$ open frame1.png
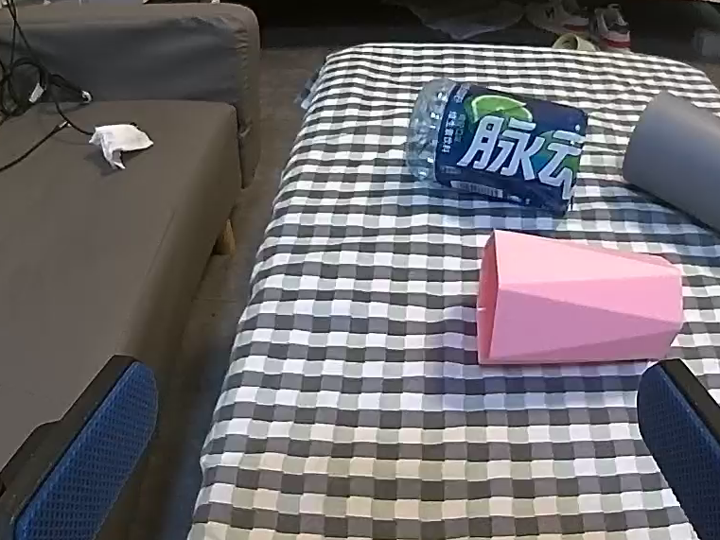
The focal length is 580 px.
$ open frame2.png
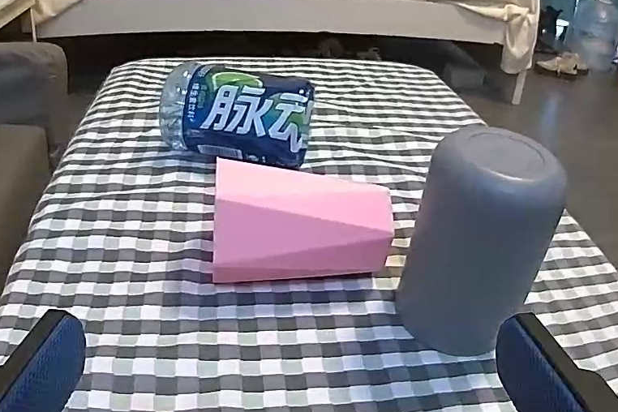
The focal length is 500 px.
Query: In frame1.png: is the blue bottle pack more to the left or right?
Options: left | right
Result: right
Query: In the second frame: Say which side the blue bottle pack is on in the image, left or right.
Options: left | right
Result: left
